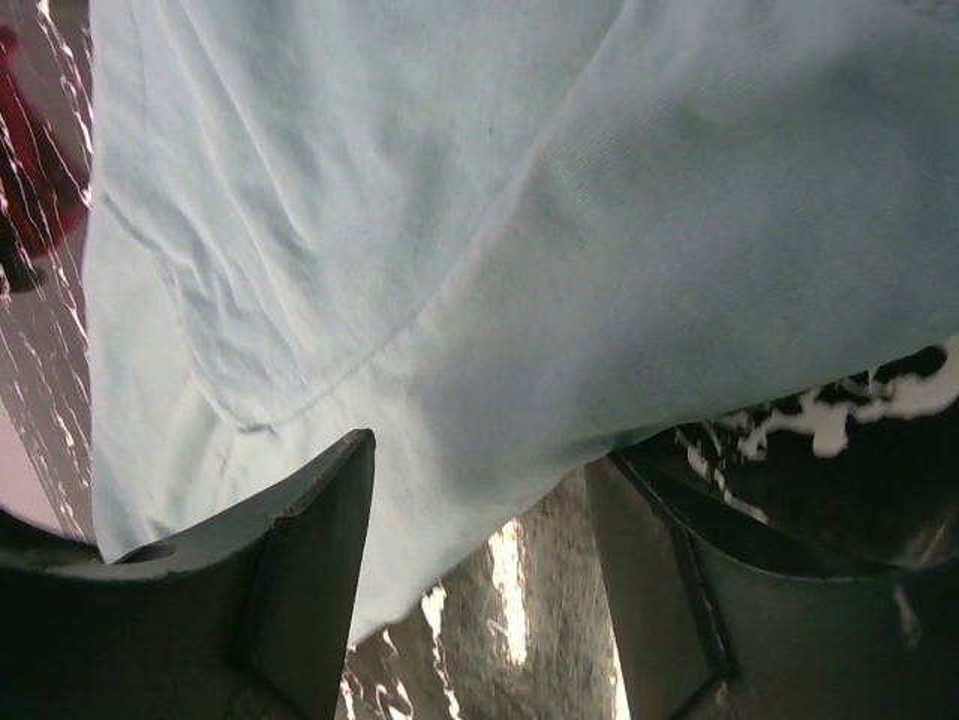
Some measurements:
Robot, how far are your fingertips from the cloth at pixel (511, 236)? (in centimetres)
Something like 5.2 cm.
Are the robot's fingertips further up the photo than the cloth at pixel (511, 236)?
No.
